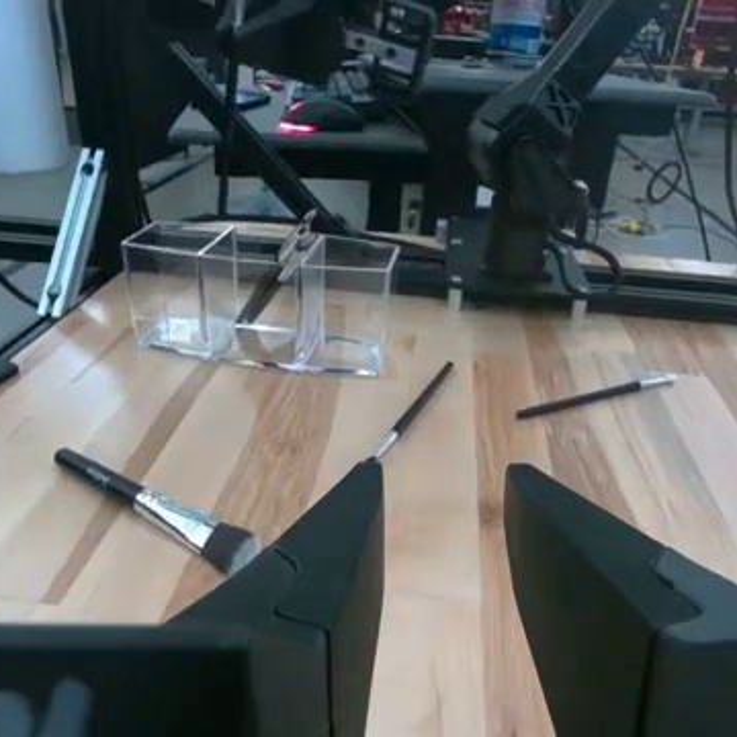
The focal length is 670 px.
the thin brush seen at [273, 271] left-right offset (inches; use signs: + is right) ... -3
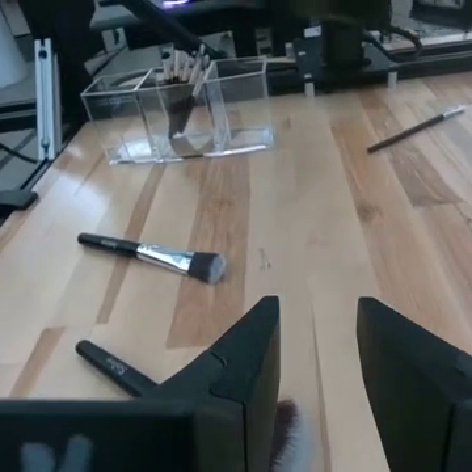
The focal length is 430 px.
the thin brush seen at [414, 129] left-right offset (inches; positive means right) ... 5
